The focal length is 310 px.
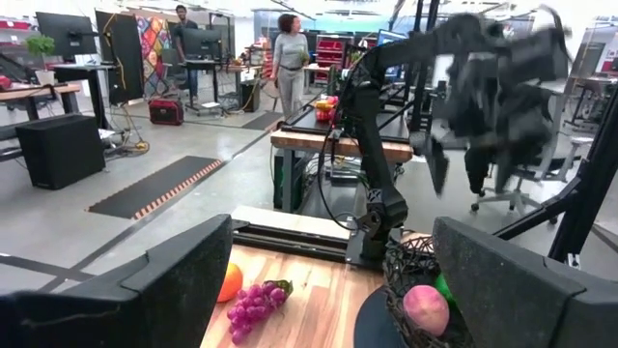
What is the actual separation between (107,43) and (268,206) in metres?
2.829

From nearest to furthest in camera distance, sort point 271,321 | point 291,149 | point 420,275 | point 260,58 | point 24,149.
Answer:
point 271,321
point 420,275
point 291,149
point 24,149
point 260,58

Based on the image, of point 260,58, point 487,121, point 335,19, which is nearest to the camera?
point 487,121

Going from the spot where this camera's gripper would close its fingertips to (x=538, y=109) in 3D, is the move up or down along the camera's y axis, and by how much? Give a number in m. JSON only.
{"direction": "up", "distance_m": 0.107}

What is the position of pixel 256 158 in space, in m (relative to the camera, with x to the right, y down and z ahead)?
(-0.678, -0.228, 3.889)

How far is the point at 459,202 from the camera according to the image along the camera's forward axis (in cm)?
287.5

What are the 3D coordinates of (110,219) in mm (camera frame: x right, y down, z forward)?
(-1572, 341, 2431)

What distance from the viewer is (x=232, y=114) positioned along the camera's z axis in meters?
5.891

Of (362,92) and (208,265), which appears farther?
(362,92)

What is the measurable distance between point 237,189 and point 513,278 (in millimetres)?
3078

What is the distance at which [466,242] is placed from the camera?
0.087 m

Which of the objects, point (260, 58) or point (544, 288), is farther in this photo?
point (260, 58)

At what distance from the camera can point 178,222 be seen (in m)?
2.450

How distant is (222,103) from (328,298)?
569.6 cm

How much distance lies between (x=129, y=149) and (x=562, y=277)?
14.487 feet

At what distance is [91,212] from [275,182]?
1538 mm

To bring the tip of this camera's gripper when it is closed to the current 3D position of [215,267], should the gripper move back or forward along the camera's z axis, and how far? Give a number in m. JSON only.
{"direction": "back", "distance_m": 0.020}

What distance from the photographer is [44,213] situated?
247.0 cm

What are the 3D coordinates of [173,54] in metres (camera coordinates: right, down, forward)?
(-2.260, -1.999, 5.097)

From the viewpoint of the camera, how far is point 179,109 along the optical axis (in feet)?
16.755

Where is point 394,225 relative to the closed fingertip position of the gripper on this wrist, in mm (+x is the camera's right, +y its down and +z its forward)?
(168, 86, 556)

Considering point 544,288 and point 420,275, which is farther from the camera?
point 420,275

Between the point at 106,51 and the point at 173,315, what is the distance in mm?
4550

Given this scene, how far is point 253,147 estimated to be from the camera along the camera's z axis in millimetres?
4241

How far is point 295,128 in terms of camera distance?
1.890 meters

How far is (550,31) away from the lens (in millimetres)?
412

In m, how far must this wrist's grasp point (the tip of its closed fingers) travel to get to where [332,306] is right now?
0.536
